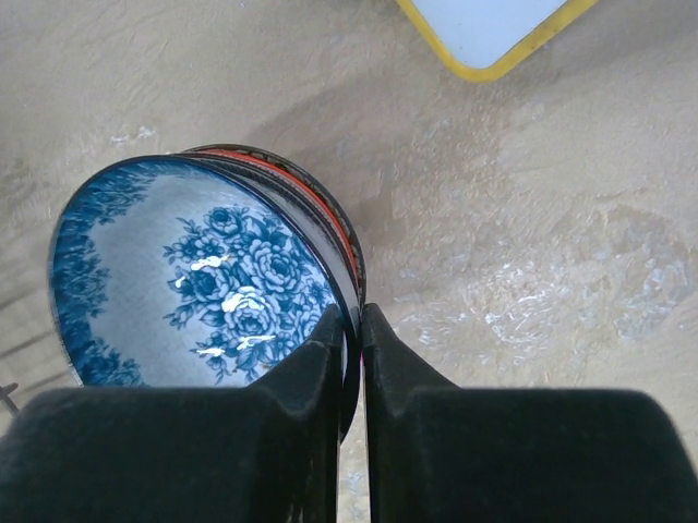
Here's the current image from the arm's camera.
Q: Would the part of the blue floral bowl @ (187,283) be in the half of this photo touching the neighbouring image if the neighbour went on the left?
A: yes
Q: If the left and right halves of the photo were swapped, would the part of the blue floral bowl @ (187,283) end up in the left half?
A: no
